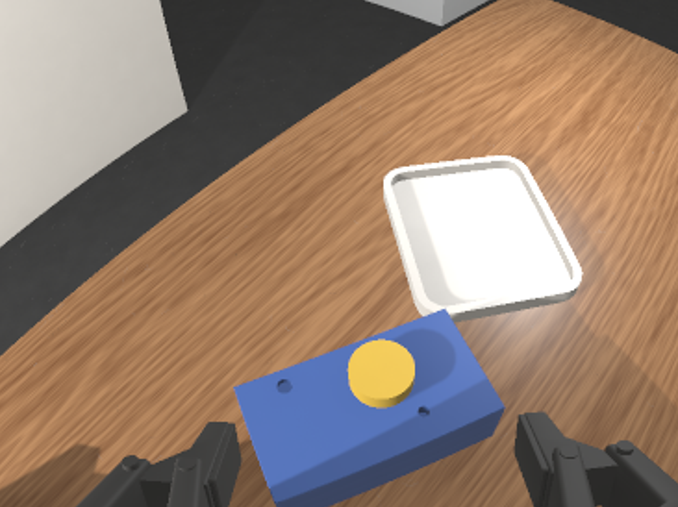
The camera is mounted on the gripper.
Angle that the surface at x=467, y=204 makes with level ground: 0°
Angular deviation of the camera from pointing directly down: 40°
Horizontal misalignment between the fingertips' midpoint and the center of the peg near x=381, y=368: 3.4 inches
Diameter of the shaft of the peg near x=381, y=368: 1.4 inches
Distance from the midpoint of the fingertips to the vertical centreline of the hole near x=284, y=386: 3.8 inches
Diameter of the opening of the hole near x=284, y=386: 0.4 inches
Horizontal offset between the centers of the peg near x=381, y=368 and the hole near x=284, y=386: 2.1 inches
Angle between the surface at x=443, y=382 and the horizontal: 0°
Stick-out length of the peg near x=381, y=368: 0.4 inches
